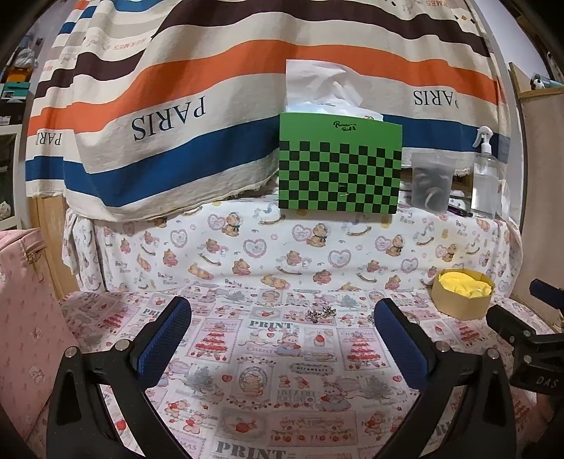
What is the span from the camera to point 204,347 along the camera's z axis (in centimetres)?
21.7

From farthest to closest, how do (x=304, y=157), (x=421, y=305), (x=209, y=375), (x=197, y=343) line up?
(x=421, y=305) > (x=304, y=157) > (x=197, y=343) > (x=209, y=375)

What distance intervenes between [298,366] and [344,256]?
7.38 inches

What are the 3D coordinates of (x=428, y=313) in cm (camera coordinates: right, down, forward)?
(23.3, 12.3, 26.6)

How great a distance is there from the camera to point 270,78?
0.908ft

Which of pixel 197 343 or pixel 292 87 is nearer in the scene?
pixel 197 343

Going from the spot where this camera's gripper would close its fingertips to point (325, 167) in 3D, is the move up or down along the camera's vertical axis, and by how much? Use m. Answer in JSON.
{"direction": "up", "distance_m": 0.124}

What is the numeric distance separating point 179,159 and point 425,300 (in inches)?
18.27

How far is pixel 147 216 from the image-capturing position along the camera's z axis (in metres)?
0.313

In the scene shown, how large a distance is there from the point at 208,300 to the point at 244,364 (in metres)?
0.144

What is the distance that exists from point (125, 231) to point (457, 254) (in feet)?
2.162

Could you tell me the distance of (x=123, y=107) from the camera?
0.217 meters

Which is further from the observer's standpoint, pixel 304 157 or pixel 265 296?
pixel 265 296

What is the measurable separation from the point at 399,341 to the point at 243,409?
6.03 inches

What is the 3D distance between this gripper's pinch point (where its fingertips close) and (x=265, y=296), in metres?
0.212

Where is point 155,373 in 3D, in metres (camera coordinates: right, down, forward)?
(-0.049, 0.054, 0.062)

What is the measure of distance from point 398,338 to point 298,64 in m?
0.375

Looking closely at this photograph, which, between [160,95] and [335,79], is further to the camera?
[335,79]

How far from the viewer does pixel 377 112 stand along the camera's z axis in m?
0.338

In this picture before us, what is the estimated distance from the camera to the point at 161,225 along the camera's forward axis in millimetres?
337

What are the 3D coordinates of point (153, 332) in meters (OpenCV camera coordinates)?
(-0.052, 0.040, 0.071)

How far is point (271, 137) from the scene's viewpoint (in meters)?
0.330

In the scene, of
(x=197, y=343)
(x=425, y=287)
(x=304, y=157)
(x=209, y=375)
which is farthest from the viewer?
(x=425, y=287)

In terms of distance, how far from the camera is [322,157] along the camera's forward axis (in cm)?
26.8

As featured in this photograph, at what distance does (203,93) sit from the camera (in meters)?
0.262

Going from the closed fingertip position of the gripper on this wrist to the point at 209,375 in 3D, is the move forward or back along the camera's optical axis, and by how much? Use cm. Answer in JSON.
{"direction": "forward", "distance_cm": 4.8}

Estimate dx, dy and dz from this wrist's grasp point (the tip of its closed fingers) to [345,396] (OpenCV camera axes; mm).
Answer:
(61, 114, 22)
